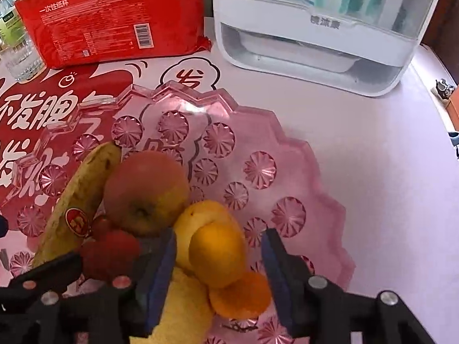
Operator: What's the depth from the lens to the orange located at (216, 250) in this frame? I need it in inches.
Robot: 4.9 inches
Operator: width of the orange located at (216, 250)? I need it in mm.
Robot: 32 millimetres
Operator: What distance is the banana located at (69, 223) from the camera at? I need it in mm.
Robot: 165 millimetres
